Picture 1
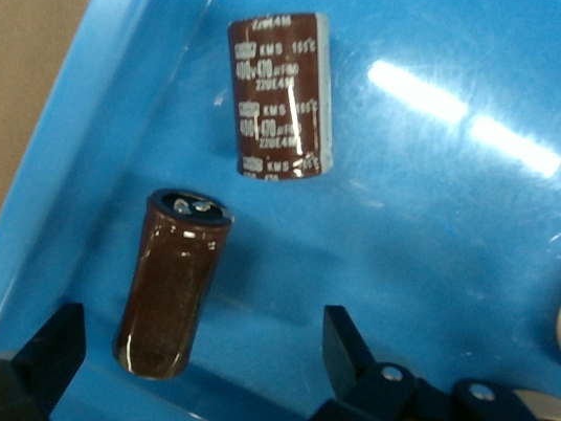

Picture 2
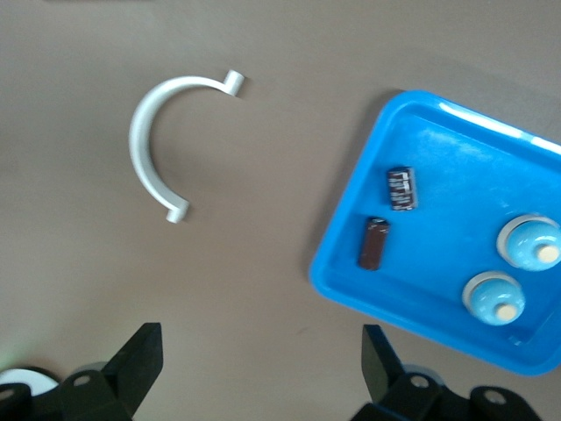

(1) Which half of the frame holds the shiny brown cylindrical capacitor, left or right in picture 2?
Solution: Right
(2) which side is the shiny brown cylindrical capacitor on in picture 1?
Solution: Left
